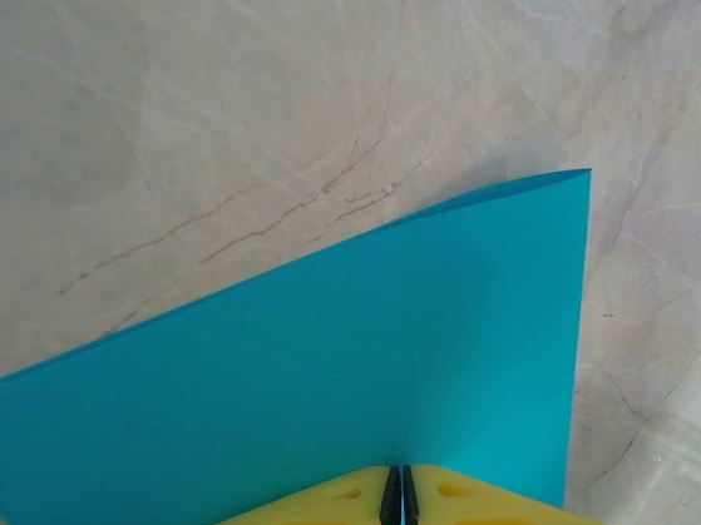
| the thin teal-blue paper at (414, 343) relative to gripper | right 0.3 cm, then up 3.0 cm, then forward 0.4 cm |
